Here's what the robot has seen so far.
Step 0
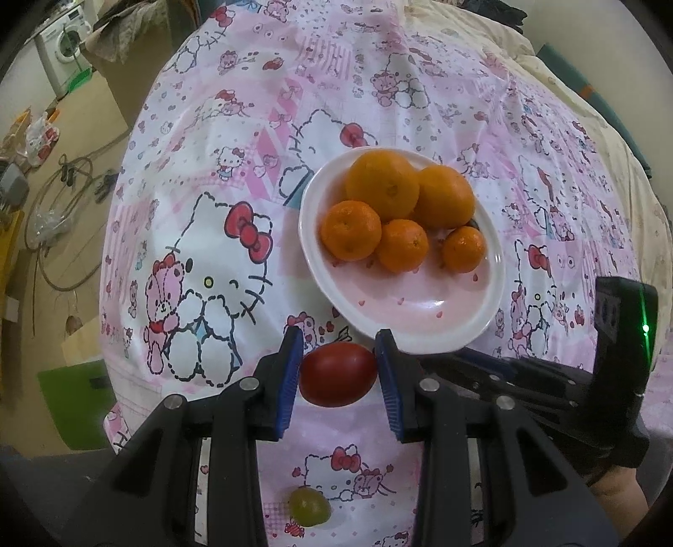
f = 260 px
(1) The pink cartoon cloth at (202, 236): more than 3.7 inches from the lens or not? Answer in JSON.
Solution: {"value": true}
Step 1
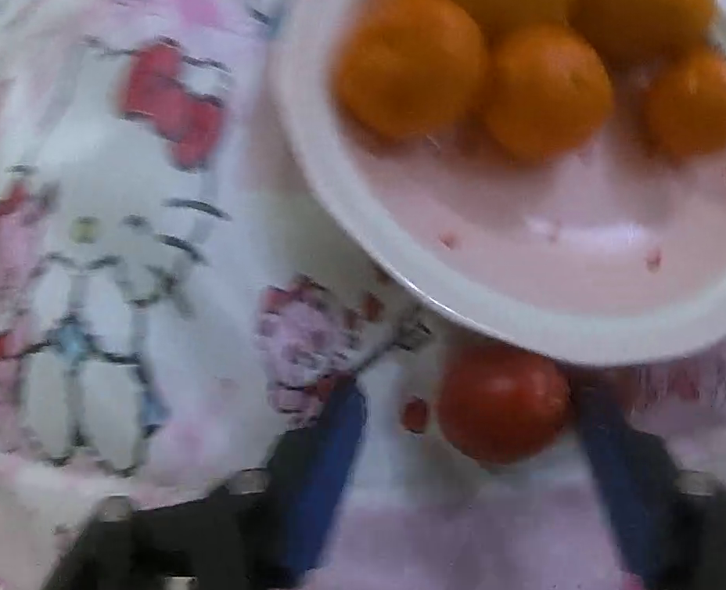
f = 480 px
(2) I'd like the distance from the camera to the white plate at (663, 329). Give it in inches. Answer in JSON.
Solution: {"value_in": 4.6}
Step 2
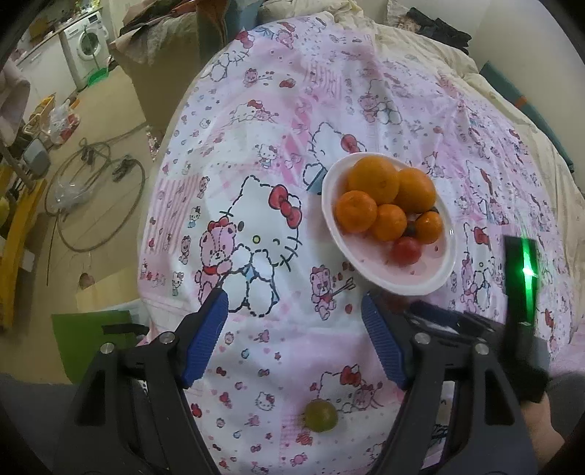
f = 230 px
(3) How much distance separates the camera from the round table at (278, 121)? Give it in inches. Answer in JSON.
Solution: {"value_in": 10.8}
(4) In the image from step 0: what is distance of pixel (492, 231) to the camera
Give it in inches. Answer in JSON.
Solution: {"value_in": 9.1}
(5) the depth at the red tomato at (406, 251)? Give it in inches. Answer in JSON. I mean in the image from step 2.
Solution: {"value_in": 9.1}
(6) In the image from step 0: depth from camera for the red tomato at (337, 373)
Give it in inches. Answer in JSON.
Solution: {"value_in": 4.1}
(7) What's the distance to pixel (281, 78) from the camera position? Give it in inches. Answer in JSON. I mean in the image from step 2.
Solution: {"value_in": 12.7}
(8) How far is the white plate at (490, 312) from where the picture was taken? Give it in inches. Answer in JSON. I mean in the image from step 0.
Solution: {"value_in": 7.7}
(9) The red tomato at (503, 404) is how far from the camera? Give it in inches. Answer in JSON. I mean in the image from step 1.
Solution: {"value_in": 4.3}
